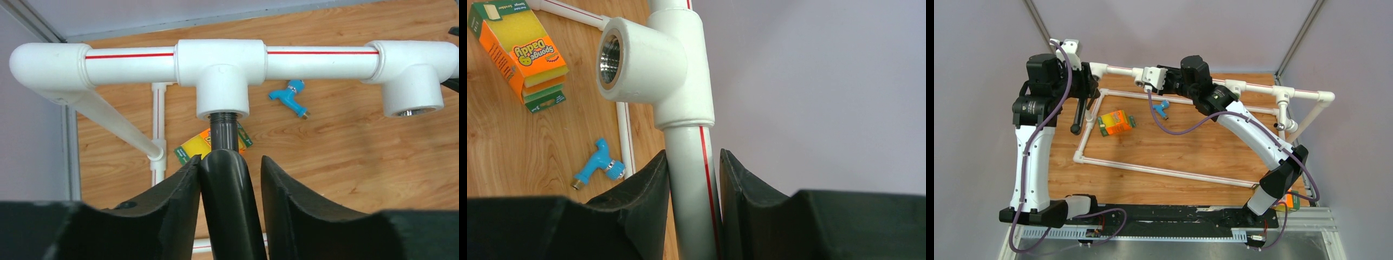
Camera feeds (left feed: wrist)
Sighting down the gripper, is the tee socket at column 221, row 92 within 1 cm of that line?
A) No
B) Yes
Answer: A
